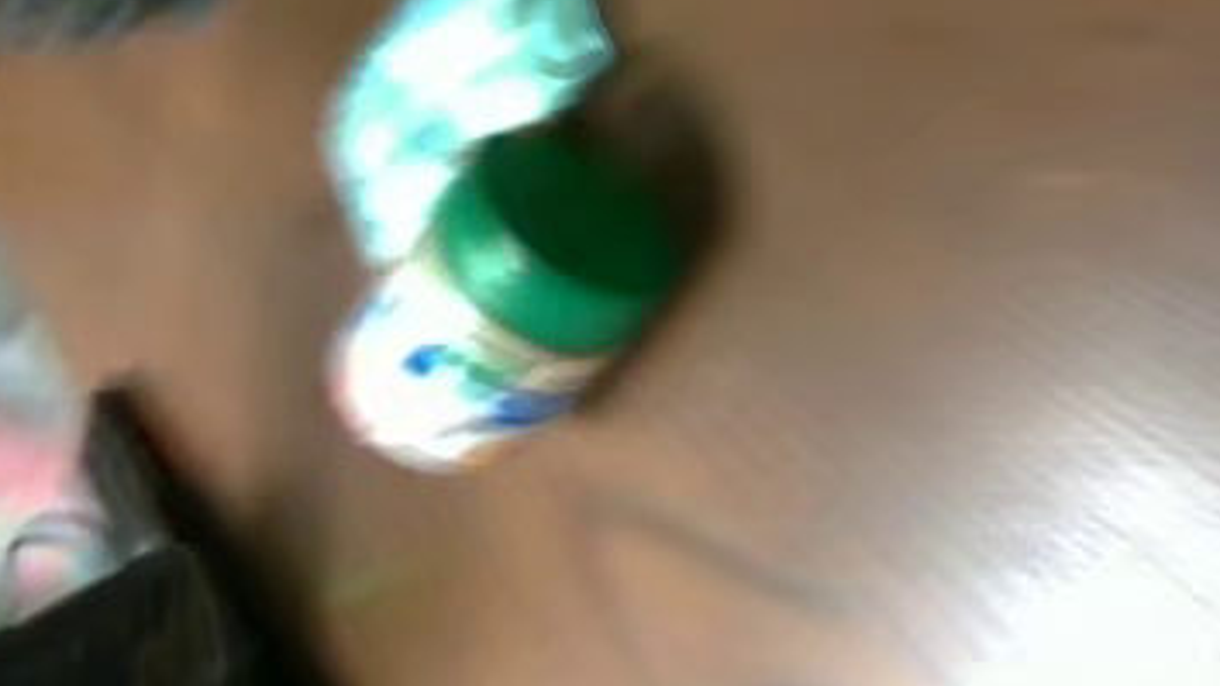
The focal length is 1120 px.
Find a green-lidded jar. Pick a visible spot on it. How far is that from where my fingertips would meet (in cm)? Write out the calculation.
Where the fingertips would meet: pixel (738, 640), depth: about 9.5 cm
Green-lidded jar: pixel (539, 270), depth: about 29.3 cm
Ahead = object depth - fingertip depth = 29.3 - 9.5 = 19.8 cm
Right of the fingertips: about -5.2 cm
Down from the fingertips: about -2.4 cm
Total distance = sqrt(ahead^2 + right^2 + down^2) = sqrt(19.8^2 + (-5.2)^2 + (-2.4)^2) = 20.6 cm
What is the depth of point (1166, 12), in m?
0.235
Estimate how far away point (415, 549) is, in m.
0.426
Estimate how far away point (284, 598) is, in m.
0.498
